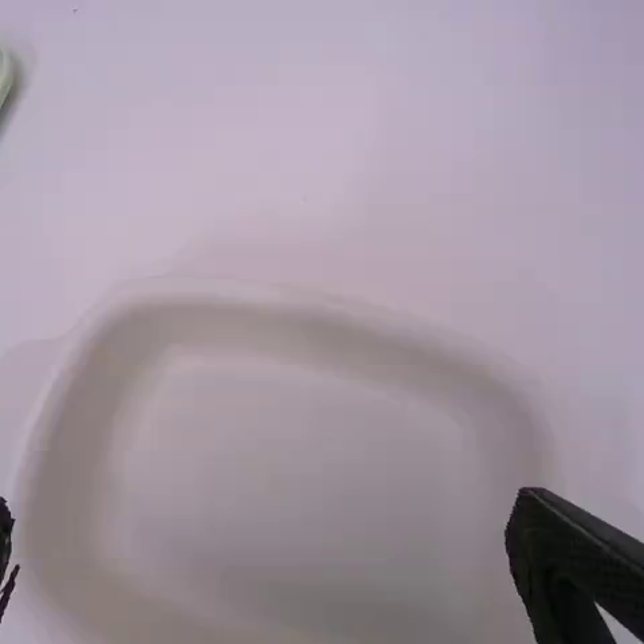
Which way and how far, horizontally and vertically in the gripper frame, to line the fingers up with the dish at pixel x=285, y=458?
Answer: 0.4 in right / 2.8 in down
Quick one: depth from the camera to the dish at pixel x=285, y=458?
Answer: About 8.7 in
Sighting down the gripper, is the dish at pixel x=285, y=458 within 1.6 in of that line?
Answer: Nope
